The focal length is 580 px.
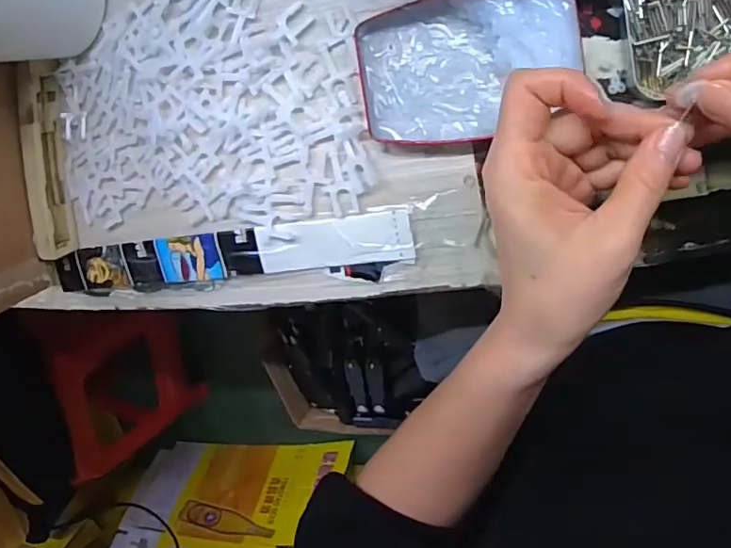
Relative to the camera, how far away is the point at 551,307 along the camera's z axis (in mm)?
219

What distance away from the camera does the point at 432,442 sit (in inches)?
11.49

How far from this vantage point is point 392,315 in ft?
2.222

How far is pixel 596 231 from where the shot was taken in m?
0.203

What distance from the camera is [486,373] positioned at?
25.4 centimetres

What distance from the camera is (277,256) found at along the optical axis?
36.7cm

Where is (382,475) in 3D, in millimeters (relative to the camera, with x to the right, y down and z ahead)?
(3, 116, 322)

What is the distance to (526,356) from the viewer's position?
0.236 metres

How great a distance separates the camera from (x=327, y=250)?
1.165 ft

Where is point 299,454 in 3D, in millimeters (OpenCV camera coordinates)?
(-170, 406, 1264)

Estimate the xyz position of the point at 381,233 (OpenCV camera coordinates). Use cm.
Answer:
(1.0, -2.4, 34.3)

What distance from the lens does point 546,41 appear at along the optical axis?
10.62 inches
